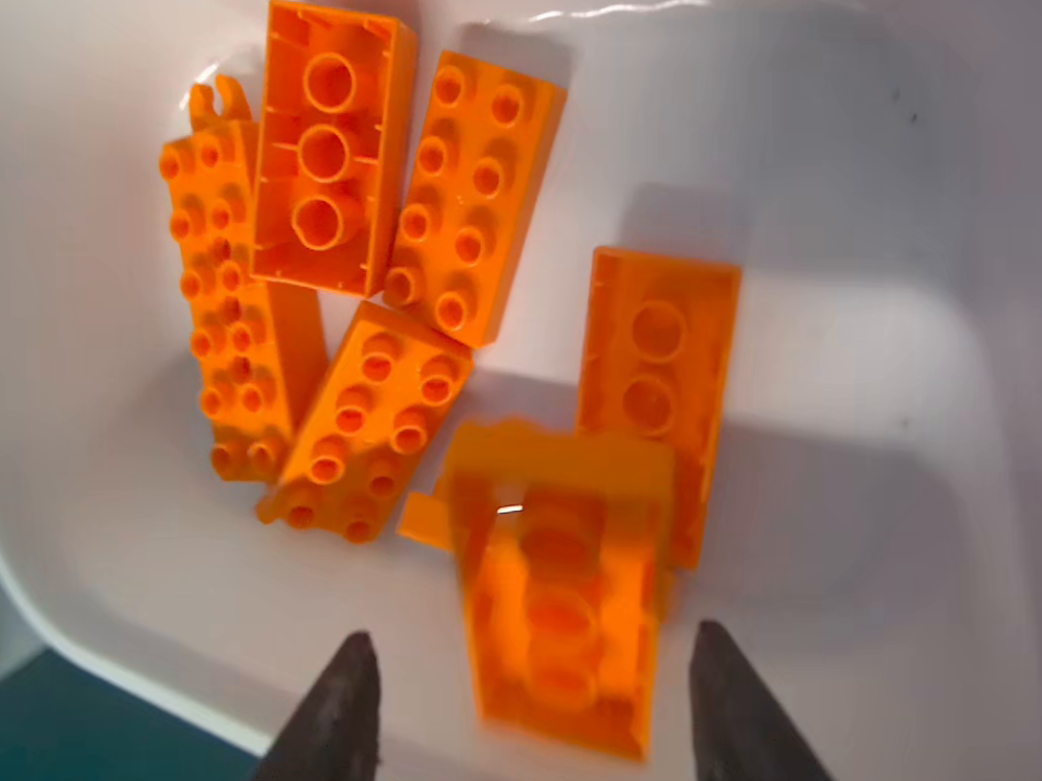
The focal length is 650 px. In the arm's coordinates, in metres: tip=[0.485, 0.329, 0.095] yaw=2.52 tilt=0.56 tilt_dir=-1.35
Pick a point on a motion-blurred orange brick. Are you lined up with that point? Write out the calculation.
Motion-blurred orange brick: pixel (557, 613)
Spot straight below the gripper: (579, 595)
Offset right in the image ≈ -0.003 m
Offset up in the image ≈ -0.004 m
Image right, in the arm's axes = (cos(yaw), sin(yaw)) = (cos(2.52), sin(2.52)) = (-0.813, 0.582)
Image up, in the arm's axes = (-sin(yaw), cos(yaw)) = (-0.582, -0.813)
Move = offset right × image right + offset up × image up = -0.003 × (-0.813, 0.582) + (-0.004) × (-0.582, -0.813) = (0.005, 0.002) m
Target = tip + move = (0.485, 0.329) + (0.005, 0.002) = (0.490, 0.331) m
Length of the move = √(0.005² + 0.002²) = 0.005 m
Lined up (within 0.02 m)? 0.005 < 0.02, so yes
